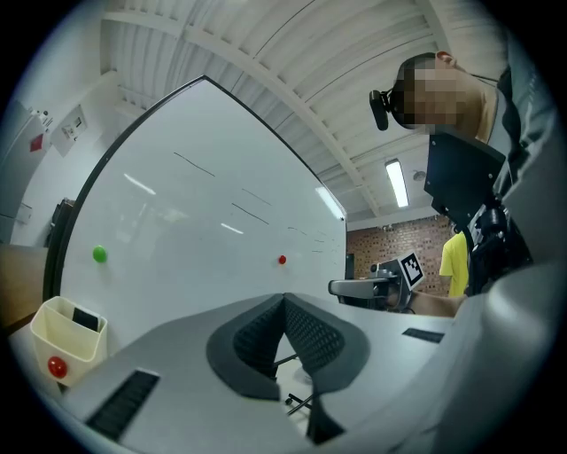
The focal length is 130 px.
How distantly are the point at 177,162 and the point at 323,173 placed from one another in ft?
9.107

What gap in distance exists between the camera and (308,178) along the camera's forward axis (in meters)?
0.771

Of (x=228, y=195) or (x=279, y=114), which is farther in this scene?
(x=279, y=114)

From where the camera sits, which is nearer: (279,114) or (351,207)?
(279,114)

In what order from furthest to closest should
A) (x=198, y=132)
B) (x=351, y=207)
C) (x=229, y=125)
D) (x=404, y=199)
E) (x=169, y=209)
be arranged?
(x=351, y=207)
(x=404, y=199)
(x=229, y=125)
(x=198, y=132)
(x=169, y=209)

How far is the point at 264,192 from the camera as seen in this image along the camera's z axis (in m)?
0.499

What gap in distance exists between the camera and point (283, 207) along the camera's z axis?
0.563 metres

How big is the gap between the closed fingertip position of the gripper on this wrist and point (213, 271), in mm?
297

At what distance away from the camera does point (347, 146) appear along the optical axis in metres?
1.919

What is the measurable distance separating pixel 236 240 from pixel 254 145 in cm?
38.8

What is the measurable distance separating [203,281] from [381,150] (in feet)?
9.105

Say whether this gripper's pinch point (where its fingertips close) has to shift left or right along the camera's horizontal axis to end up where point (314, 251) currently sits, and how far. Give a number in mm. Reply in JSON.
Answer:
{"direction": "right", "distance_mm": 162}

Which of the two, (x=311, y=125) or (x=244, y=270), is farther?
(x=311, y=125)

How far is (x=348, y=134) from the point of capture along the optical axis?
5.629 ft

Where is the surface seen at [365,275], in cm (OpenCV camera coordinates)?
(204.8, 123.6, 291.8)

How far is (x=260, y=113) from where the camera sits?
164.1 centimetres

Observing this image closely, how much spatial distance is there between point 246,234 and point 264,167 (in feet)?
0.949

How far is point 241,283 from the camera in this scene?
0.377 m

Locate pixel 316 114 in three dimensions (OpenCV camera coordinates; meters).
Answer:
(0.473, -1.574, 1.543)

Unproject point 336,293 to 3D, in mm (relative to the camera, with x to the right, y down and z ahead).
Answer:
(90, 115, 205)

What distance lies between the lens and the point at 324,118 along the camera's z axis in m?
1.569

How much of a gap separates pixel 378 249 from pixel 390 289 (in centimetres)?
354.8

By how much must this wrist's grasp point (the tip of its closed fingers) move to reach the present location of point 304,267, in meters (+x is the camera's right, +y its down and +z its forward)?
(0.092, 0.144, 0.504)

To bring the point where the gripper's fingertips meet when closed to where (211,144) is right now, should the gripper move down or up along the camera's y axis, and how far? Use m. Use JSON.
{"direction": "up", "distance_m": 0.314}

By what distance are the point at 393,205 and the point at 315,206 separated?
356.1cm

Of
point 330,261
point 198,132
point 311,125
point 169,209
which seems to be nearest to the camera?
point 169,209

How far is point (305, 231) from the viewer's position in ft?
2.153
